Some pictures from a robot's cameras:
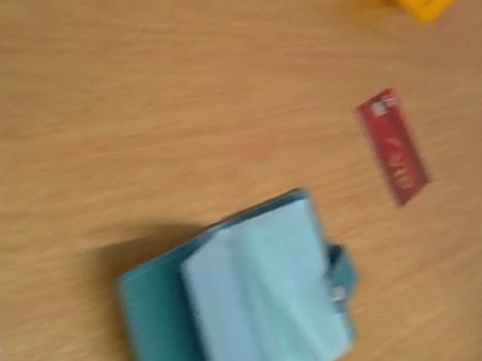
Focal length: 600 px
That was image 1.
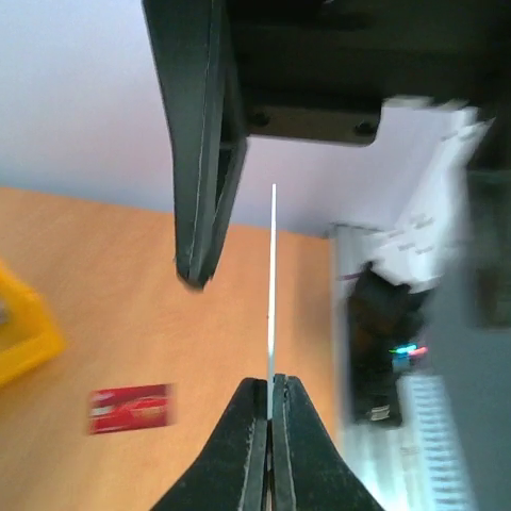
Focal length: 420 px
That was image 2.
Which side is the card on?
left

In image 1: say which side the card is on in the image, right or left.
right

